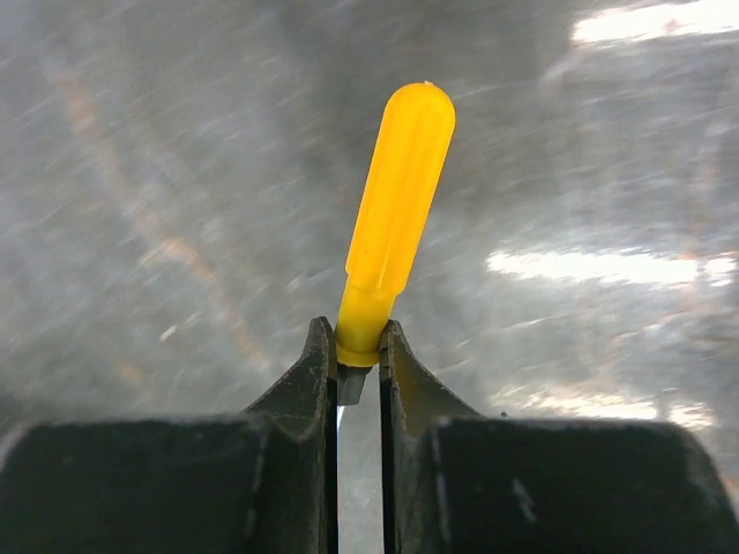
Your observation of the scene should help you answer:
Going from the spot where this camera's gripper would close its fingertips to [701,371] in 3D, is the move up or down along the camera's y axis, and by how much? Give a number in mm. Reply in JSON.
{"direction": "down", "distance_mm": 20}

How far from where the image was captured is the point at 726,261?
161mm

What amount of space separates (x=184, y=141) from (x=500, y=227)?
0.14 metres

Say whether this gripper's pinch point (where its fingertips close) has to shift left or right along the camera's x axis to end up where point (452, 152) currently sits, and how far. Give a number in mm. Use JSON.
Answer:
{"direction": "right", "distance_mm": 34}

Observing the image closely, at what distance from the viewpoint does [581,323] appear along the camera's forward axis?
0.19 m

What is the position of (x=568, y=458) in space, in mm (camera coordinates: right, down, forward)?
(15, 13, 33)

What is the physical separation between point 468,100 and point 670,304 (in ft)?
0.36

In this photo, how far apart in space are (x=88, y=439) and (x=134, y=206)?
220mm

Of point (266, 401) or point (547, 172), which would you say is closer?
point (266, 401)

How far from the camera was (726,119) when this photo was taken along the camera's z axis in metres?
0.14

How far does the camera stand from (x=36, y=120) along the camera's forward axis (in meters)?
0.22

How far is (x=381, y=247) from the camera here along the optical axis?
11.7 centimetres

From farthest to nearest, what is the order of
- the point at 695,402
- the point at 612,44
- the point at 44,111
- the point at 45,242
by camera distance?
the point at 45,242
the point at 44,111
the point at 695,402
the point at 612,44

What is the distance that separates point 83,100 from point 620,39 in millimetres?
219

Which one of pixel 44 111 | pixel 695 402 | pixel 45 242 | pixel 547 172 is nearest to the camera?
pixel 547 172

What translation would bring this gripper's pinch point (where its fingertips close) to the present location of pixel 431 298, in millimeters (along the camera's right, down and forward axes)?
(31, -9, 54)

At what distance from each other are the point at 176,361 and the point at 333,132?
0.579ft

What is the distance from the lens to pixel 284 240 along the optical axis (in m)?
0.21

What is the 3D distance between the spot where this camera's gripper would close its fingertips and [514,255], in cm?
7.5

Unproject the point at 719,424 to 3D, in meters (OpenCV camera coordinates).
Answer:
(0.151, 0.062, 0.192)

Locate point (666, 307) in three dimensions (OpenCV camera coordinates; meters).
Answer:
(0.117, 0.011, 0.175)

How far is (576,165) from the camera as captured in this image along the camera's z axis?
160 millimetres

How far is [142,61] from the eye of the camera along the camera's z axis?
0.19 m

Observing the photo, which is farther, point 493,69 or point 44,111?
point 44,111

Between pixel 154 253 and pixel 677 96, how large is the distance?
23.5 centimetres

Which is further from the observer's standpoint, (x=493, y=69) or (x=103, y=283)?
(x=103, y=283)

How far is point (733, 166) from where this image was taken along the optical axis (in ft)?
0.48
